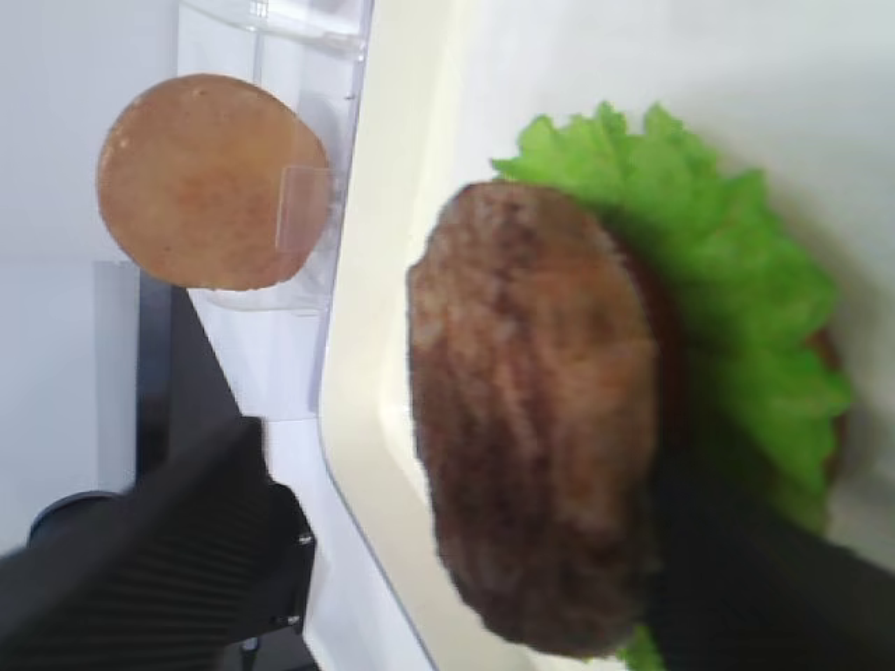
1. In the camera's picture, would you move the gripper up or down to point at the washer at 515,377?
Washer not found
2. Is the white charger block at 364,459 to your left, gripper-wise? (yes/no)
Not in frame
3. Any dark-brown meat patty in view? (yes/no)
Yes
